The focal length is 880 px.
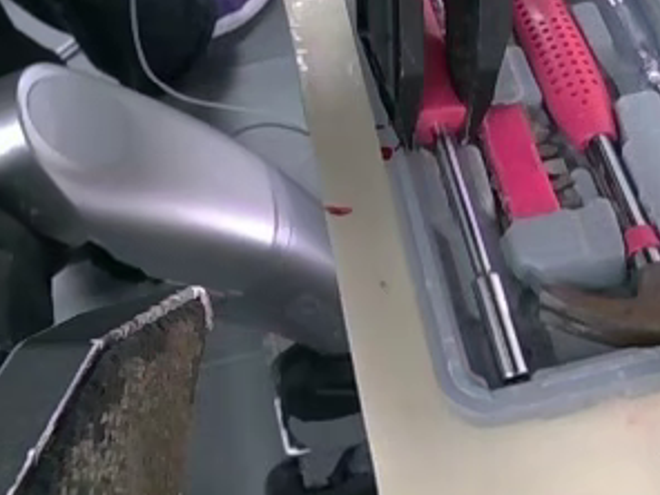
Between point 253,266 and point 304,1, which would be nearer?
point 304,1

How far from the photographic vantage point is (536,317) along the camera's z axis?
26.0cm

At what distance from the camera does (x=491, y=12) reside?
0.27 m

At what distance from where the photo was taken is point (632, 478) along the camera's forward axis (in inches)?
9.30

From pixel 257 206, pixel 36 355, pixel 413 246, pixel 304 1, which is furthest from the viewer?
pixel 257 206

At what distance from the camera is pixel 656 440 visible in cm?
24.0

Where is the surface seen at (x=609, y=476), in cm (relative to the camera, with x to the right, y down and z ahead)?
(7.9, 6.4, 23.8)

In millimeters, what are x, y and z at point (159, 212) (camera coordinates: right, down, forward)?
(-84, -17, 447)

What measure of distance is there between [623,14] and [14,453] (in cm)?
30.0

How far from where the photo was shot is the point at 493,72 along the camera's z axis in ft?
0.92

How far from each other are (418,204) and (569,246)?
50 millimetres

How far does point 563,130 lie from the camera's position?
29.1 centimetres

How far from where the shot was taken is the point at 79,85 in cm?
44.1

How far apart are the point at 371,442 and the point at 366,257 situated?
0.213 ft

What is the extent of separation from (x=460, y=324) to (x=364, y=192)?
0.07 meters

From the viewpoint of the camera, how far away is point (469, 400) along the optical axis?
244 millimetres

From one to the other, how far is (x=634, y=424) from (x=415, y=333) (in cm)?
7.1

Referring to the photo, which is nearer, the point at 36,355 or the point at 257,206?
the point at 36,355

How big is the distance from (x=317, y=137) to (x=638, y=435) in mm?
156

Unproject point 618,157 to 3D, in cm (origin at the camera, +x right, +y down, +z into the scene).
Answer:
(9.5, -3.0, 27.9)

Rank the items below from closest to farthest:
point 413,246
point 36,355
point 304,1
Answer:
point 36,355 → point 413,246 → point 304,1

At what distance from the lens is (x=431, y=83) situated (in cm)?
29.2
